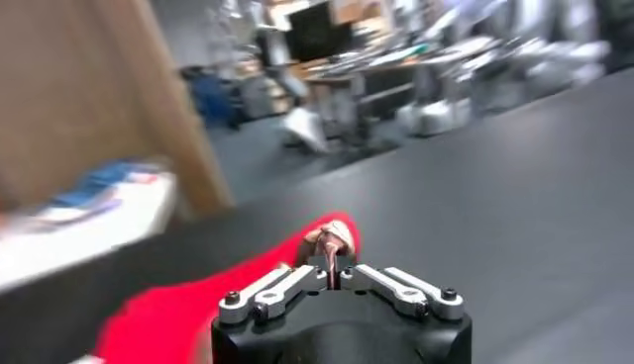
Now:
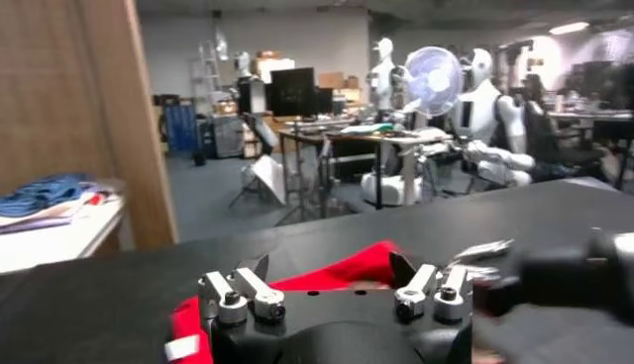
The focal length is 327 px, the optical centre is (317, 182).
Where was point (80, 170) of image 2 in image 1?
[127, 153]
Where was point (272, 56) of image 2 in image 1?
[283, 1]
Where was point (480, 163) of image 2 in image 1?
[532, 69]
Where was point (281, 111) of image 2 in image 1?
[306, 56]
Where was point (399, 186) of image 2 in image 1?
[444, 112]
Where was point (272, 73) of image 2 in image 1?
[289, 17]
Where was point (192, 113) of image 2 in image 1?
[217, 80]
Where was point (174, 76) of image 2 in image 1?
[192, 45]
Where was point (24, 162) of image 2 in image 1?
[77, 156]
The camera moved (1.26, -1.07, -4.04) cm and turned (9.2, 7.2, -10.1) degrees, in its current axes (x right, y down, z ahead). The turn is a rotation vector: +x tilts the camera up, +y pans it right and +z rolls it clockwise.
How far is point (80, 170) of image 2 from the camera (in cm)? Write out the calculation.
Same point in image 1: (127, 153)
Lens distortion: small
Without the rotation = (127, 153) rotated by (-9.2, -7.2, 10.1) degrees = (74, 166)
Shift in x = 74 - 80 = -6 px, too small to triangulate
Depth ≈ 120.4 cm
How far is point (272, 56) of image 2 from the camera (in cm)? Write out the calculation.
Same point in image 1: (283, 1)
Lens distortion: small
Without the rotation = (283, 1) rotated by (-9.2, -7.2, 10.1) degrees = (271, 56)
Shift in x = 271 - 272 = -1 px, too small to triangulate
Depth ≈ 678.9 cm
